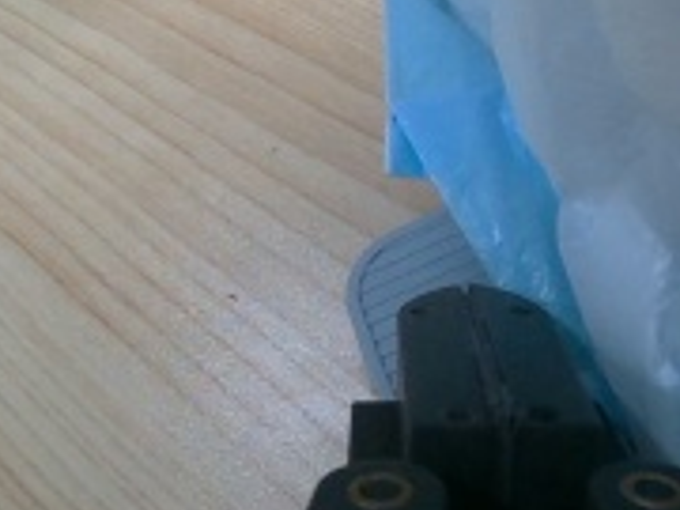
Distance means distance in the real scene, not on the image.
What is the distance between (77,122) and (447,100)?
0.101m

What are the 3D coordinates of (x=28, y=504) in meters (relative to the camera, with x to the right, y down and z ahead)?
(-0.048, 0.039, 0.127)

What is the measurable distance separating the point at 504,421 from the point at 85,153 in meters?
0.130

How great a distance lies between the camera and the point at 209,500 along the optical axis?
0.123 meters

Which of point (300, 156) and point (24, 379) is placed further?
point (300, 156)

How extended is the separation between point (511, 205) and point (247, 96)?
3.90 inches

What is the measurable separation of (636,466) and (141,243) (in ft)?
0.365

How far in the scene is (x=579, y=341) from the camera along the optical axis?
94 mm

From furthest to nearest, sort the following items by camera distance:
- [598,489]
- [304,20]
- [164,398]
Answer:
[304,20] > [164,398] > [598,489]

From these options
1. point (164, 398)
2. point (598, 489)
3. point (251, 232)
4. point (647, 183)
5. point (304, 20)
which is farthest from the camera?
point (304, 20)

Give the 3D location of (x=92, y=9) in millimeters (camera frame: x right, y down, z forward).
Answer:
(-62, -62, 217)

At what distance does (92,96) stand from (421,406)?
0.140 meters

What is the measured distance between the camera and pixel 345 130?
0.568ft

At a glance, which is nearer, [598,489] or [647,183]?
[598,489]

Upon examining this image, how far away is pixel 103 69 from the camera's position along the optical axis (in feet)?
0.652

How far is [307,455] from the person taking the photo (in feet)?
0.411

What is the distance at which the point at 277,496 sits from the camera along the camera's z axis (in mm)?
121

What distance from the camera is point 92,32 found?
0.210m

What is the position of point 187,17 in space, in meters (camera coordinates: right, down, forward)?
(-0.037, -0.058, 0.209)

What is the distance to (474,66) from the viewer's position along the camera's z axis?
118mm

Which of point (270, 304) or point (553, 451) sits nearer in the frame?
point (553, 451)

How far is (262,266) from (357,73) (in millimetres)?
56

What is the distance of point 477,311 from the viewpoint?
97 mm
